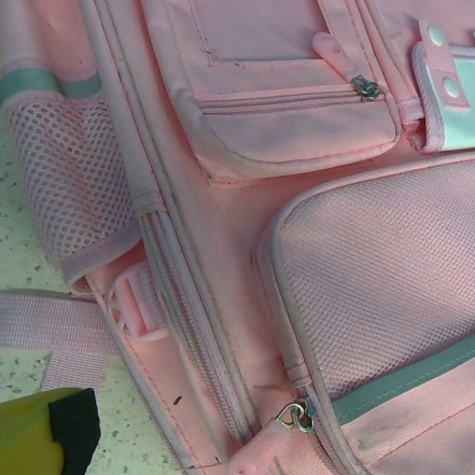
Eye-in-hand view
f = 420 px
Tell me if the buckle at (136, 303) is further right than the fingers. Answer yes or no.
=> no
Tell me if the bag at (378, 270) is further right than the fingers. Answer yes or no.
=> yes
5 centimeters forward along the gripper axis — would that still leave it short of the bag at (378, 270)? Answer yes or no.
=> yes
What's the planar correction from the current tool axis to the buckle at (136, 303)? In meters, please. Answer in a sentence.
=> To line the gripper up with the buckle at (136, 303) in its own frame, it should move 0.069 meters to the left and 0.026 meters down.
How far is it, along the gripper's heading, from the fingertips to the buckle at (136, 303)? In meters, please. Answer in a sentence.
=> The remaining forward travel before the fingers are even with the buckle at (136, 303) is 0.082 meters.
